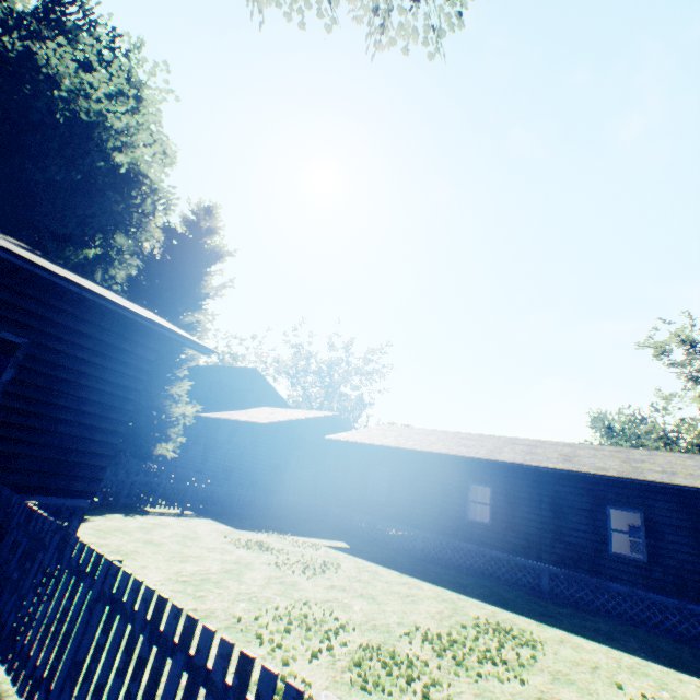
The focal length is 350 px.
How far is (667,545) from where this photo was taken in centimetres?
1167

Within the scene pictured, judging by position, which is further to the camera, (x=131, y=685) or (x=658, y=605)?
(x=658, y=605)

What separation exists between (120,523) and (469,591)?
35.8 feet

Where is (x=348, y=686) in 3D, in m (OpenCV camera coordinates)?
(-0.02, 4.29, 4.46)

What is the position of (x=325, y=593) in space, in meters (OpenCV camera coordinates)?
(-0.56, 5.50, 7.91)

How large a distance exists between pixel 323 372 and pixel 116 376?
131ft

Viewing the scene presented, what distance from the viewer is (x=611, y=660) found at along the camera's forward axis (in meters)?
7.66

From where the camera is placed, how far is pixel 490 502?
14.9 metres

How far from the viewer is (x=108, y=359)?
719 cm

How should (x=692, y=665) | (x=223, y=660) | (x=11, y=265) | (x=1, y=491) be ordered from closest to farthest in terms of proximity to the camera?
1. (x=223, y=660)
2. (x=1, y=491)
3. (x=11, y=265)
4. (x=692, y=665)

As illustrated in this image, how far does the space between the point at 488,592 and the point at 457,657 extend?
6.90 m

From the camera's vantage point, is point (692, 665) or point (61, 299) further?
point (692, 665)

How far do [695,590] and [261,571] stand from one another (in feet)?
43.9

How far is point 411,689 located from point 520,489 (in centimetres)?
1172

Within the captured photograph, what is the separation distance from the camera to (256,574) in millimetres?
8164

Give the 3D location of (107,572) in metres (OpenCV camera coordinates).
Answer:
(-2.18, 2.00, 3.14)

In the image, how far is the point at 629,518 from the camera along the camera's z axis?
64.8 feet

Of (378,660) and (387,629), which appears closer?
(378,660)

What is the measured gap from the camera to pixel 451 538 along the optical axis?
1517cm

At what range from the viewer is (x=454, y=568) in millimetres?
14719

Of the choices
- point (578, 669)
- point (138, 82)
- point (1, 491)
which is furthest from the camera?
point (138, 82)

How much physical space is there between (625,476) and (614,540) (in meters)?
11.5

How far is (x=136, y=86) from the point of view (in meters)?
25.0
